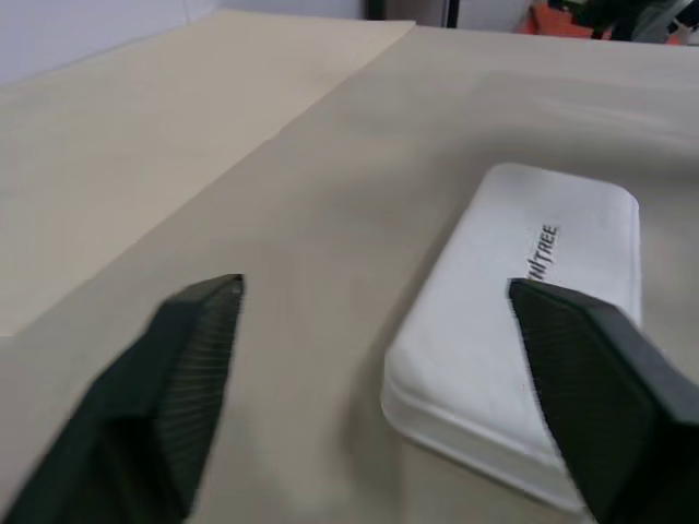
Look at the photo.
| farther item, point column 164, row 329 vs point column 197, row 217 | point column 197, row 217 |
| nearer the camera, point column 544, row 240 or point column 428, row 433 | point column 428, row 433 |
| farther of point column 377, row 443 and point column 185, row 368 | point column 377, row 443 |
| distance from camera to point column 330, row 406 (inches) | 7 |
